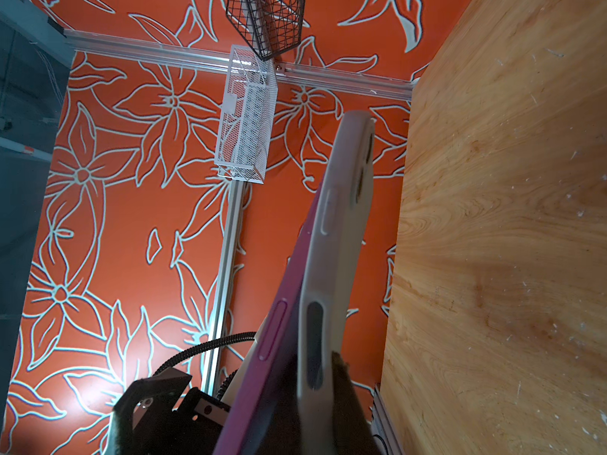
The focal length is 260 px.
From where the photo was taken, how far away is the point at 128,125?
0.714 meters

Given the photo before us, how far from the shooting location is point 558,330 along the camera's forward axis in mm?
193

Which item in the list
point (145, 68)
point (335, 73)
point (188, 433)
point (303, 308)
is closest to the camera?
point (303, 308)

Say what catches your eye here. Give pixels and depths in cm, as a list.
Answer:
- light grey phone case [339,256]: 7.9 cm

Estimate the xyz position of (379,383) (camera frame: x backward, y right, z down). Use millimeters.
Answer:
(-655, 198, 375)

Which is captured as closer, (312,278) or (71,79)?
(312,278)

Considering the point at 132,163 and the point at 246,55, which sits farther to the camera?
the point at 132,163

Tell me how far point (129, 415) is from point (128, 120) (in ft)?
2.552

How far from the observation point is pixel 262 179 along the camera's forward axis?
25.73 inches

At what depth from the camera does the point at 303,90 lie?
27.63 inches

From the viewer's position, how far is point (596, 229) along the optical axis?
6.80 inches

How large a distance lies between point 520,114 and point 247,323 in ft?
2.178

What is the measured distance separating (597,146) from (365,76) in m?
0.588

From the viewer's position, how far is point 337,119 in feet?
2.278

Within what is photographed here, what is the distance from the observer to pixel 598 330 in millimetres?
166

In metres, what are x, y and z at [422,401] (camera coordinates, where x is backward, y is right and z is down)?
(-0.400, 0.189, 0.257)

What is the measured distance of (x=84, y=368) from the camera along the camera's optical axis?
0.692 meters

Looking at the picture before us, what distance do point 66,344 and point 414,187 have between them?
933 millimetres
